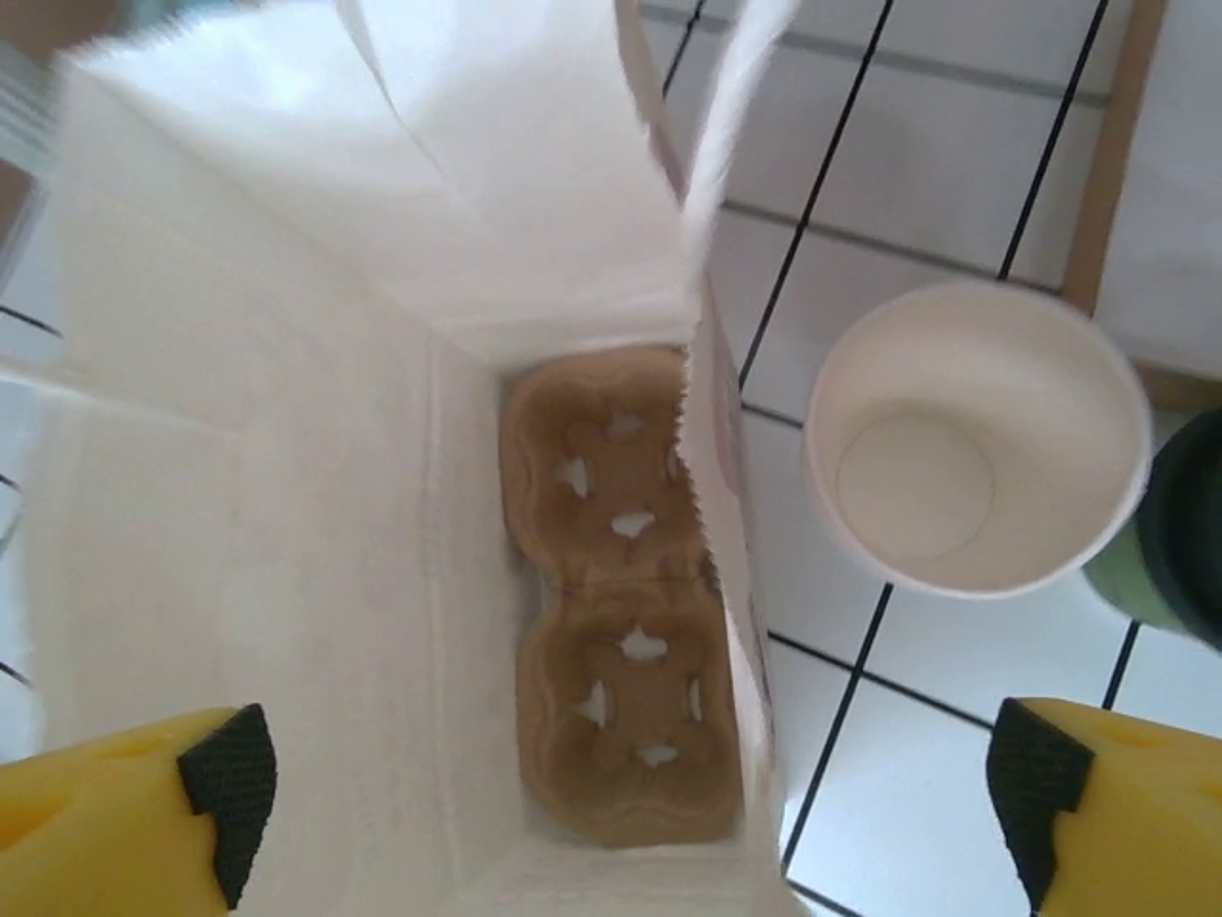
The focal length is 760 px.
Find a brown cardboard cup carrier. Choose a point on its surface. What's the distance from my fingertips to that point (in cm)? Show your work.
Where the fingertips would meet: pixel (627, 745), depth ≈ 9.3 cm
Brown cardboard cup carrier: pixel (621, 633), depth ≈ 36.0 cm
Ahead = object depth - fingertip depth = 36.0 - 9.3 = 26.7 cm
Right of the fingertips ≈ 0.3 cm
Down from the fingertips ≈ 4.5 cm
Distance = √(ahead² + right² + down²) = √(26.7² + 0.3² + 4.5²) = 27.1 cm
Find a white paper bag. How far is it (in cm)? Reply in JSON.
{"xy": [287, 478], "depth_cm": 22.3}
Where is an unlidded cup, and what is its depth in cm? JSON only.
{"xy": [965, 440], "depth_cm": 30.3}
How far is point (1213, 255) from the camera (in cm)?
30.9
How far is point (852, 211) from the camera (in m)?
0.384
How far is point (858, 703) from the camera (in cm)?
34.6
